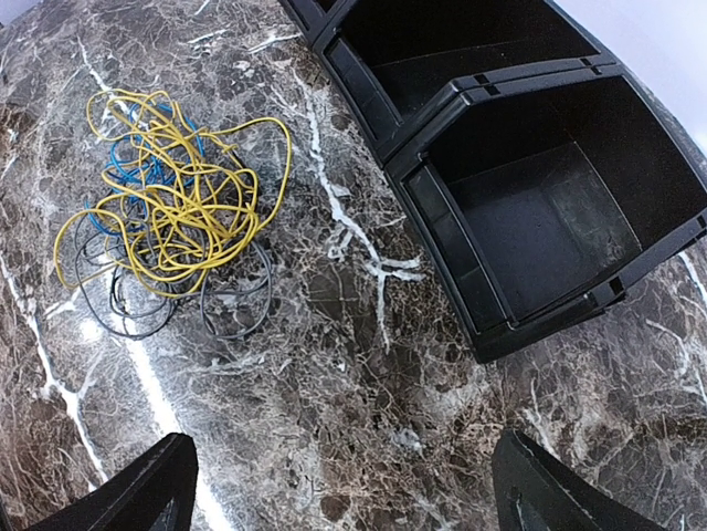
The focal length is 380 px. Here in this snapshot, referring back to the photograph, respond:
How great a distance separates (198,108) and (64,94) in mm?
182

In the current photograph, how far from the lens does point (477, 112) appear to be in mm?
173

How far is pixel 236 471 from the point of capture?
18.3 centimetres

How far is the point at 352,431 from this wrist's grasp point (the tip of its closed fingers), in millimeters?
104

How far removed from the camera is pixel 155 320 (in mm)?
212

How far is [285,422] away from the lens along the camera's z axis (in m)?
0.193

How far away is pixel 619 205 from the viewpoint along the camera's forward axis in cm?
23.1

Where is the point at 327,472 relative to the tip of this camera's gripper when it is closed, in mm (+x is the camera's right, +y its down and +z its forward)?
(-9, 59, 89)

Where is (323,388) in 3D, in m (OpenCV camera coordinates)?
(-0.011, 0.066, 0.199)

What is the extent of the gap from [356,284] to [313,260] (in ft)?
0.097

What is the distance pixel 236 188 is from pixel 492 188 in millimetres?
168

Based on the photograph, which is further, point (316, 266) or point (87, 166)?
point (87, 166)

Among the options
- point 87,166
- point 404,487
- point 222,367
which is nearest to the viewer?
point 404,487

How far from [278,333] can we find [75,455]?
0.533ft

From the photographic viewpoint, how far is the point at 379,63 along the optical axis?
0.904 ft

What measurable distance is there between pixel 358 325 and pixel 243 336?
0.066m

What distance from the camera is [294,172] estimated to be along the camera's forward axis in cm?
24.5

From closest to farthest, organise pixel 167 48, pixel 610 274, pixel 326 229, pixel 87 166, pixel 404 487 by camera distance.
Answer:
pixel 610 274, pixel 404 487, pixel 326 229, pixel 87 166, pixel 167 48

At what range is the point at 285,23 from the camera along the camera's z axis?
305 mm

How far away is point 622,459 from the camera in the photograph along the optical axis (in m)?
0.175

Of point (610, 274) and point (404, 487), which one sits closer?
point (610, 274)

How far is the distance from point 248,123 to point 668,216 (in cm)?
30.2

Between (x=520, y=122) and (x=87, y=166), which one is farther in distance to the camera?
(x=87, y=166)

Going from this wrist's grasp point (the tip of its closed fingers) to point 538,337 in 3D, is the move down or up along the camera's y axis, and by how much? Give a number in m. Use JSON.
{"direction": "up", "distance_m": 0.020}

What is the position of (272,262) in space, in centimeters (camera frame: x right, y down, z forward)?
(-4.2, -0.2, 22.4)

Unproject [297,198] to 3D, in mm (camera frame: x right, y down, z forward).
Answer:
(-29, -43, 238)

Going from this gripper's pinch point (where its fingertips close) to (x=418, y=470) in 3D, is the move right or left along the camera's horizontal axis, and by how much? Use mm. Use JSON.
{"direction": "right", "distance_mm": 40}
